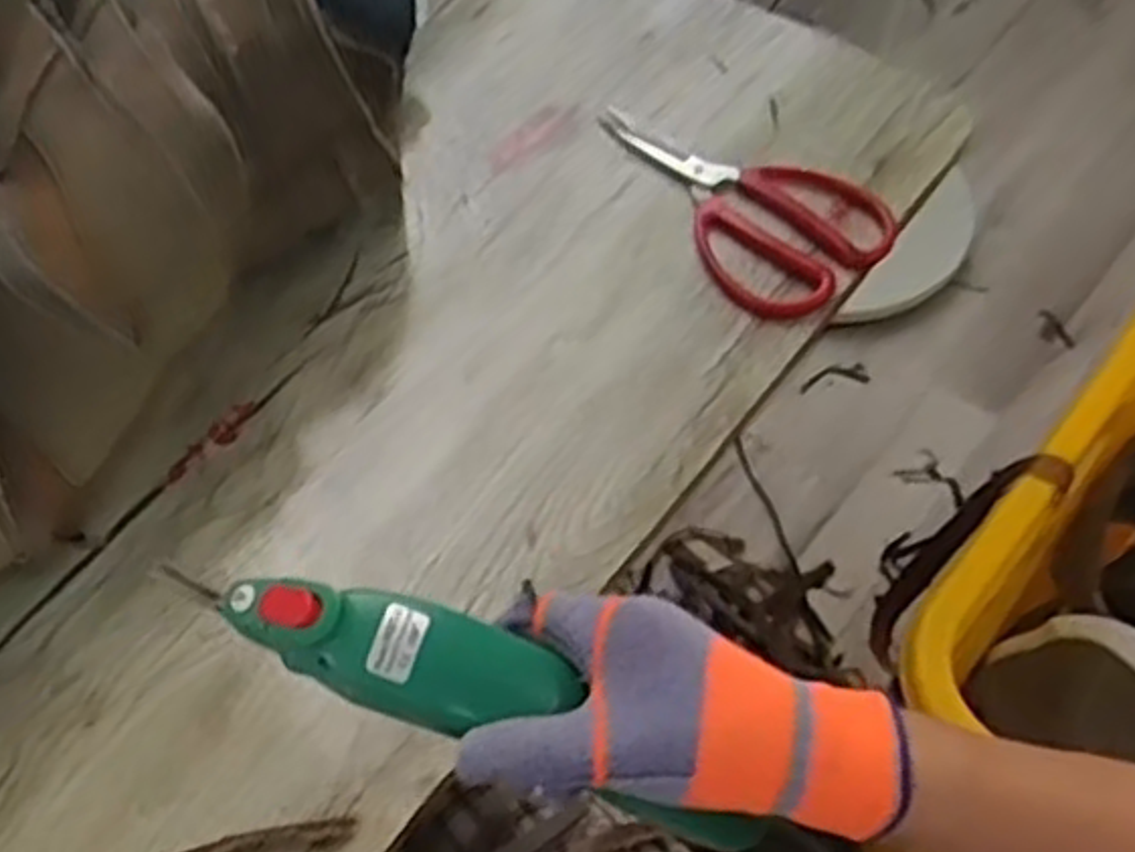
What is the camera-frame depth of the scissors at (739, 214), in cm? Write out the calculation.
Opposite edges: (608, 134), (896, 216)
True size parallel to the image plane ≈ 17.2 cm
Size in pixels = √((896 - 608)² + (216 - 134)²) = 299 px
Focal length ≈ 1200 px
Distance = focal length · true size / size in pixels = 1200 · 17.2 / 299 = 69.0 cm
